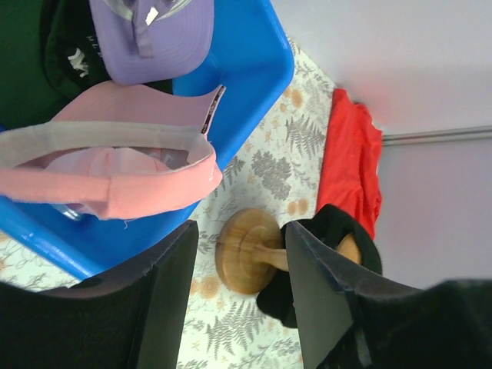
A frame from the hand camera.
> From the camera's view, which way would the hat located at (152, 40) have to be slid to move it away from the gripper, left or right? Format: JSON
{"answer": "left"}
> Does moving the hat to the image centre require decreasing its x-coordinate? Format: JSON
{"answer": "no"}
